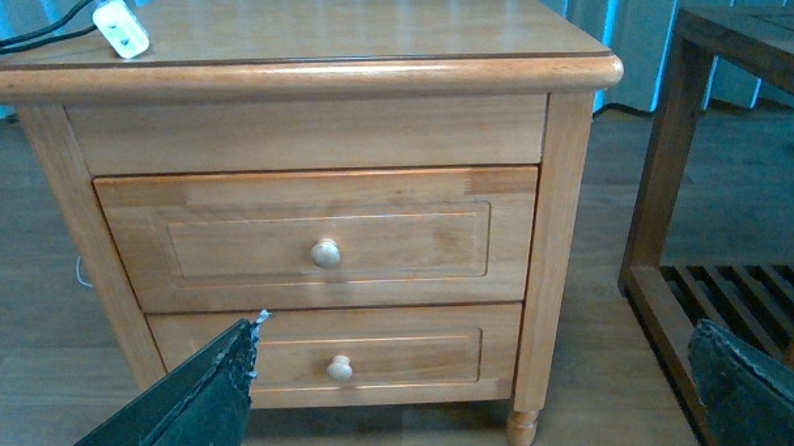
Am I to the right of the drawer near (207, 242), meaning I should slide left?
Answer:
yes
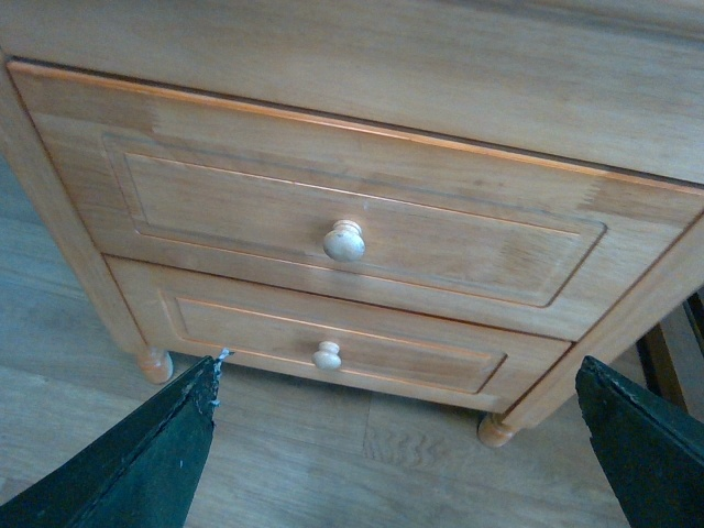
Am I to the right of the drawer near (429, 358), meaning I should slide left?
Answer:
no
